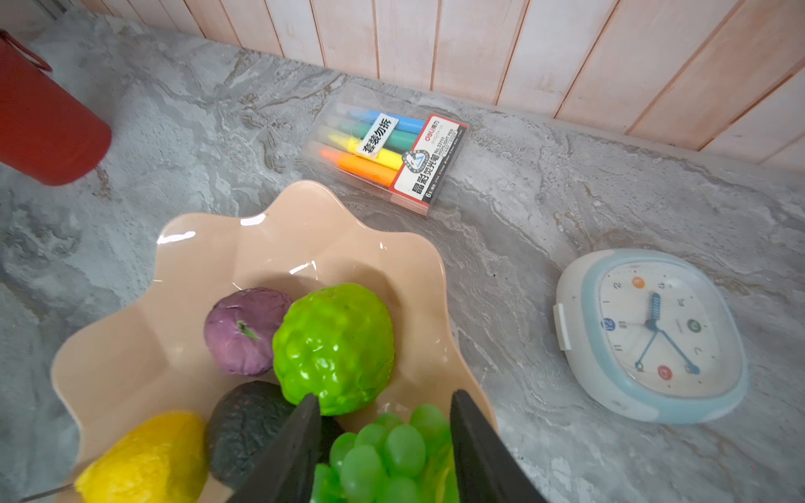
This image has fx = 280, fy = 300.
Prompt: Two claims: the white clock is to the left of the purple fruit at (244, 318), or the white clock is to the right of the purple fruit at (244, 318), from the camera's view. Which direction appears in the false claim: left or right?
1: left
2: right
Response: 1

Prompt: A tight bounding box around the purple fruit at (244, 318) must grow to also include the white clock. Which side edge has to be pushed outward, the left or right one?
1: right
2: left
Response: 1

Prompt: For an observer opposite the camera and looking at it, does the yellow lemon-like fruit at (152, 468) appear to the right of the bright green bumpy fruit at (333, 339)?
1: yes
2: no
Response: 1

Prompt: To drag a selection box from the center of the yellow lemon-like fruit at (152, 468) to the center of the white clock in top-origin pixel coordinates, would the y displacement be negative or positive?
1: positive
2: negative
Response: 2

